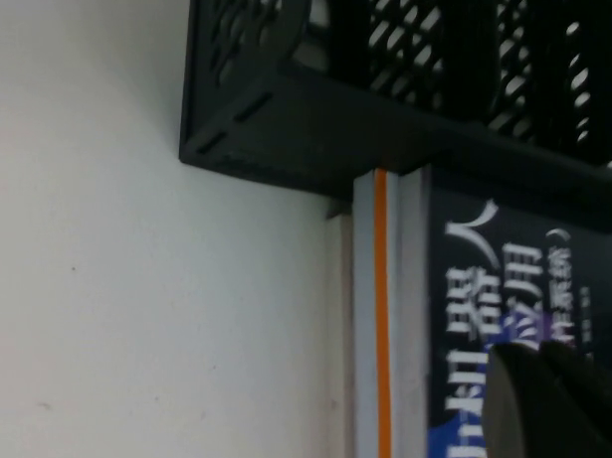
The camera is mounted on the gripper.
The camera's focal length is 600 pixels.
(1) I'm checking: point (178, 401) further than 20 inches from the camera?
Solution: No.
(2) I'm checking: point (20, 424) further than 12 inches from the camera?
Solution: No.
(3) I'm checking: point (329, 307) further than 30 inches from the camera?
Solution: No.
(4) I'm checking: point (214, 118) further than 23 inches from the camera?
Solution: No.
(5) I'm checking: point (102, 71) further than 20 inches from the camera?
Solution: No.
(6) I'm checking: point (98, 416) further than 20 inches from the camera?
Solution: No.
